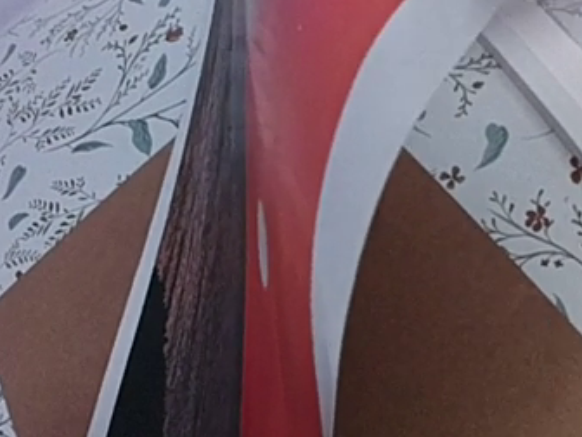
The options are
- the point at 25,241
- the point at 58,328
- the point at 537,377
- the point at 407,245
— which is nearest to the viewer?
the point at 537,377

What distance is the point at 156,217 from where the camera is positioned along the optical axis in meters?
0.360

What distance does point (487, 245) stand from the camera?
273 millimetres

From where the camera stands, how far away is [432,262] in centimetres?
28.2

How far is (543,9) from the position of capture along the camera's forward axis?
1.012 ft

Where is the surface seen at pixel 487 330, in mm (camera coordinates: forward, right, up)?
(258, 90, -52)

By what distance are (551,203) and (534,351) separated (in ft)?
0.239

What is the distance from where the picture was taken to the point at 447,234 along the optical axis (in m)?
0.283

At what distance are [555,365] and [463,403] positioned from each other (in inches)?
1.76

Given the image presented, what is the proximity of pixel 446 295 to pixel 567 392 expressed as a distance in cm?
7.4

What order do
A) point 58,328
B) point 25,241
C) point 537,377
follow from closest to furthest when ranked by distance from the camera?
point 537,377 < point 58,328 < point 25,241

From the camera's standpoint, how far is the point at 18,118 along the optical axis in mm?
473

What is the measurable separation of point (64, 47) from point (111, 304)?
25.8 centimetres

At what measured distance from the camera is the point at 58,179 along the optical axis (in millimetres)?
418

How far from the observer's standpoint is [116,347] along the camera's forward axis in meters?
0.337

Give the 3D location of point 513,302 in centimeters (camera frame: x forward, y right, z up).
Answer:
(25.8, 10.2, -4.0)

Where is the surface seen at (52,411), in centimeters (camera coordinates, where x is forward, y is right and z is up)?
(34.0, -15.0, -12.3)

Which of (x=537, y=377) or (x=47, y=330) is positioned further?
(x=47, y=330)

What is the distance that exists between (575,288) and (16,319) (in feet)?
1.149

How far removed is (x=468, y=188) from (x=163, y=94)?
0.739 feet

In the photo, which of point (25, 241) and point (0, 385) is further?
point (25, 241)

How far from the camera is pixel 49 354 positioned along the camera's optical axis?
35.8 cm

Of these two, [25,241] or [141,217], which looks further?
[25,241]
